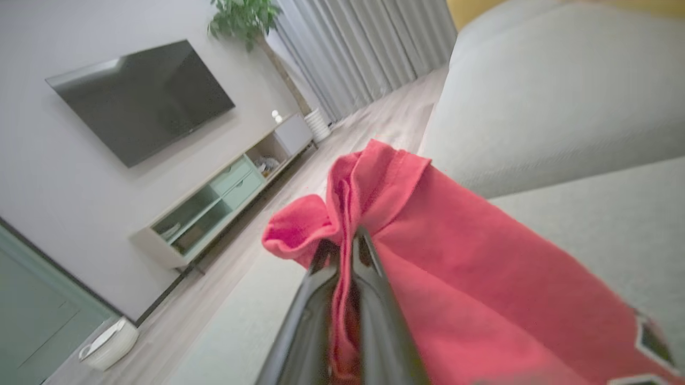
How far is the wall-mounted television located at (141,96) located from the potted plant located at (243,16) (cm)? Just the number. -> 148.8
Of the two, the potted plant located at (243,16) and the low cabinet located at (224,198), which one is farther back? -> potted plant
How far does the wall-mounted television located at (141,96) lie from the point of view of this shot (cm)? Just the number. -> 199.1
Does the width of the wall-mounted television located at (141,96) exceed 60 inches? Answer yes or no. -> no
